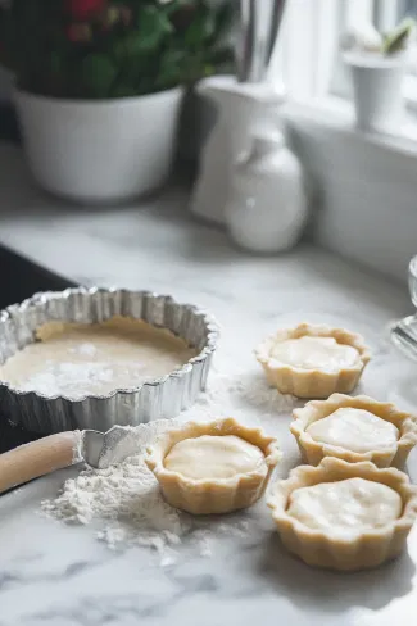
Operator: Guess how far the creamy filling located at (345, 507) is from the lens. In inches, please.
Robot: 37 in
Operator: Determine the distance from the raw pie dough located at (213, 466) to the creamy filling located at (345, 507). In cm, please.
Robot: 9 cm
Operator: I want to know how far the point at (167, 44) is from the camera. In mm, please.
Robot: 1402 mm
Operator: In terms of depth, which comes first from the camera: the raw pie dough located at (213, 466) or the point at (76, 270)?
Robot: The raw pie dough located at (213, 466)
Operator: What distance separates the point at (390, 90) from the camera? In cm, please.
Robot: 130 cm
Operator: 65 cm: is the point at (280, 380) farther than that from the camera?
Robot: Yes
